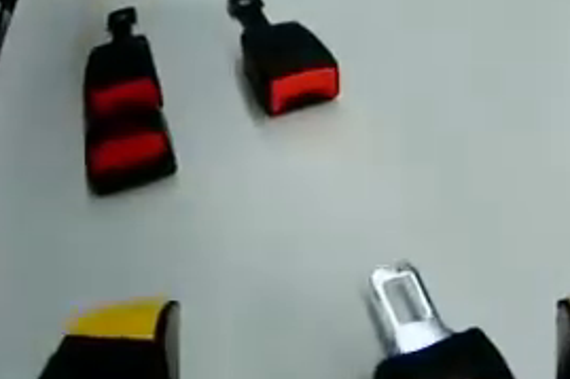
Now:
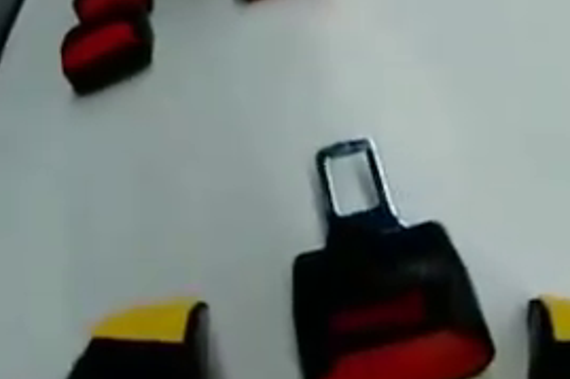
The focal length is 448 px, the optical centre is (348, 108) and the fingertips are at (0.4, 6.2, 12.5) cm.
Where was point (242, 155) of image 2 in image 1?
[293, 272]
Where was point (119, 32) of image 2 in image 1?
[151, 142]
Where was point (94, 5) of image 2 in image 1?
[108, 100]
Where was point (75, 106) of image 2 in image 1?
[95, 205]
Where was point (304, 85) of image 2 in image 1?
[333, 209]
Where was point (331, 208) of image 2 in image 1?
[389, 318]
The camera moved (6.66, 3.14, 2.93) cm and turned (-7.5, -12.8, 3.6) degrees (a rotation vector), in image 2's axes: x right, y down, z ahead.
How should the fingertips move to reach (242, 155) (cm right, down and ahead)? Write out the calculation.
Match in image 1: (293, 272)
Lens distortion: small
With the camera's turn undone = (293, 272) rotated by (7.5, 12.8, -3.6) degrees = (402, 208)
Disparity in x = 402 - 242 = 160 px
Pixels from centre = 402 - 348 = 54 px
Depth = (focal length * move right - pixels from centre * move ahead) / disparity = (448 * 6.66 - 54 * 2.93) / 160 = (2983.68 - 158.22) / 160 = 2825.46 / 160 = 17.7 cm
Right of the camera = (x - centre x) * depth / focal length = (242 - 348) * 17.7 / 448 = -4.2 cm
Down from the camera = (y - centre y) * depth / focal length = (155 - 108) * 17.7 / 448 = 1.9 cm
From the fingertips = (right, down, depth) - fingertips = (-4.2, 1.9, 17.7) - (0.4, 6.2, 12.5) = (-4.6, -4.3, 5.2) cm
Would the fingertips close on that exact spot? no
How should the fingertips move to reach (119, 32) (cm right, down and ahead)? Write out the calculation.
Match in image 1: (151, 142)
Lens distortion: too large to triangulate
Depth by eye: about 20.7 cm
Right of the camera: about -11.8 cm
Down from the camera: about -3.9 cm
From the fingertips = (right, down, depth) - fingertips = (-11.8, -3.9, 20.7) - (0.4, 6.2, 12.5) = (-12.2, -10.1, 8.2) cm
Would the fingertips close on that exact spot? no
